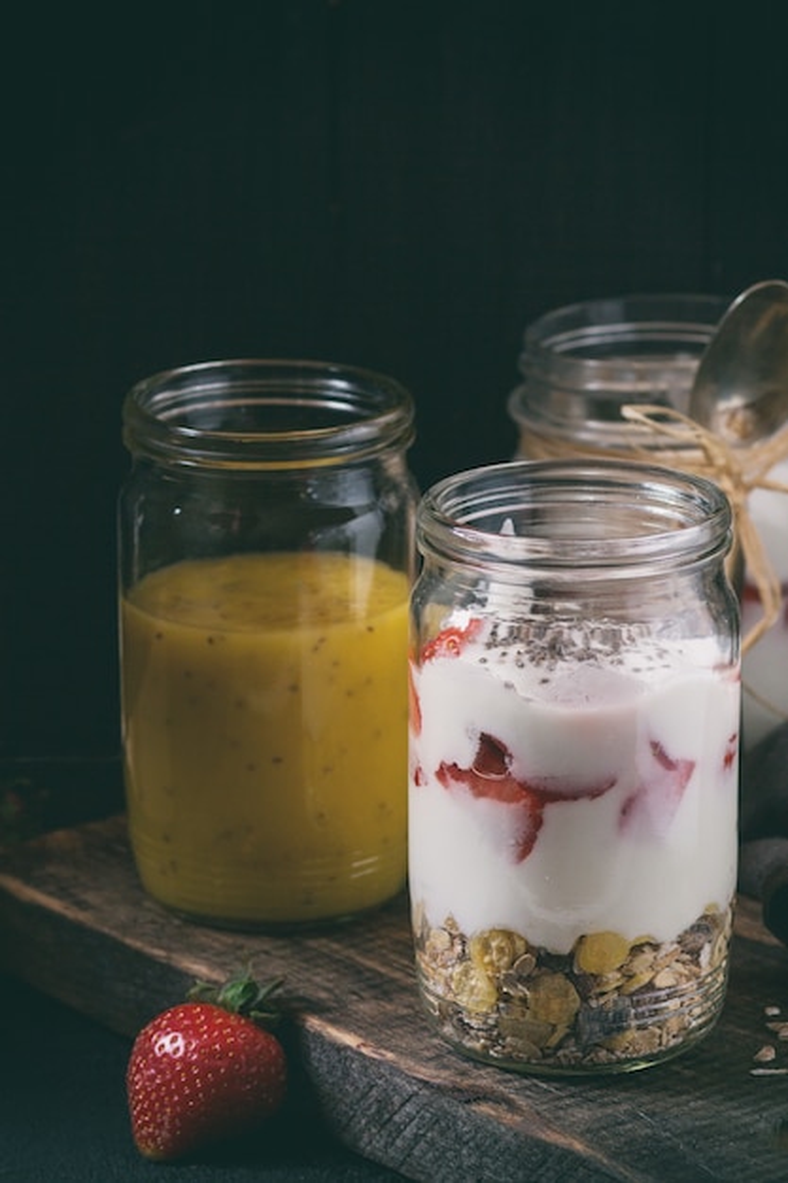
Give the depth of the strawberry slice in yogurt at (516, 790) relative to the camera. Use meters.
Approximately 0.704 m.
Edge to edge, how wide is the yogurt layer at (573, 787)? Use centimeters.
I'd say 7.0 cm.
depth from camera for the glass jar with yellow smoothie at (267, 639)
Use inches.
It's about 30.7 in away.
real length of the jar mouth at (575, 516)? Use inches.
Around 2.8 in long.
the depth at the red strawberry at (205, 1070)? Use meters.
0.719 m, roughly.
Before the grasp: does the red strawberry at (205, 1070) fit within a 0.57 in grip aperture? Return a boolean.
False
